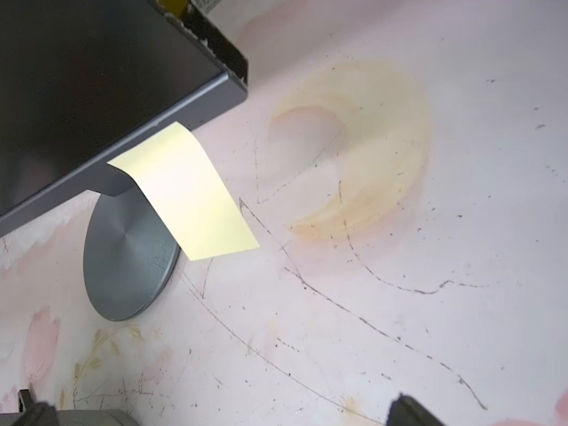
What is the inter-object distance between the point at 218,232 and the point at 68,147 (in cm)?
9.9

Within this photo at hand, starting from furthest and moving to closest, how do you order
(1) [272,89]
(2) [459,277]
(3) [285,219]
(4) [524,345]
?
1. (1) [272,89]
2. (3) [285,219]
3. (2) [459,277]
4. (4) [524,345]

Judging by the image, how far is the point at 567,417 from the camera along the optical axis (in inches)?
8.24

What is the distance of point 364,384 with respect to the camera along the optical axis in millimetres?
258

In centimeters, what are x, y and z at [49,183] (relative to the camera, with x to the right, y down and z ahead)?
(-14.0, -1.7, 19.1)

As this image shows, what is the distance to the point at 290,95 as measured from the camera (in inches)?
14.10

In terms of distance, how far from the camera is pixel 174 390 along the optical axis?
0.341 metres

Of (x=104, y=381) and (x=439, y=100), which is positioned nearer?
(x=439, y=100)

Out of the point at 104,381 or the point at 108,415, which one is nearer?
the point at 108,415

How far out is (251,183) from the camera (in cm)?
35.7

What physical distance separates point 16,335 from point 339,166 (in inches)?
24.48

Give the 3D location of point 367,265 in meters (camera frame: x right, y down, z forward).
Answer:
(0.058, 0.036, 0.278)

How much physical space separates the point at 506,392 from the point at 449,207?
0.104 m

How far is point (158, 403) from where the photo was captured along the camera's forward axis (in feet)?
1.138

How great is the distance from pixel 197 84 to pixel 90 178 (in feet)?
0.325

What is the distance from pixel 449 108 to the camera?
0.277m

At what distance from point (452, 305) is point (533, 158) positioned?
0.311ft

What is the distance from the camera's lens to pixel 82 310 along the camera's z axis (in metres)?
0.472

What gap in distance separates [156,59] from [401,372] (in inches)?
8.98

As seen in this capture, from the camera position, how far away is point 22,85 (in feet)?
0.414

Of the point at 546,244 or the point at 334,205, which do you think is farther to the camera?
the point at 334,205

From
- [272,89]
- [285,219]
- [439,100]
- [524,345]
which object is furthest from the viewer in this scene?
[272,89]

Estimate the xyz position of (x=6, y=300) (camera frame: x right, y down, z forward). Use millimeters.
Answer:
(-552, 164, 623)
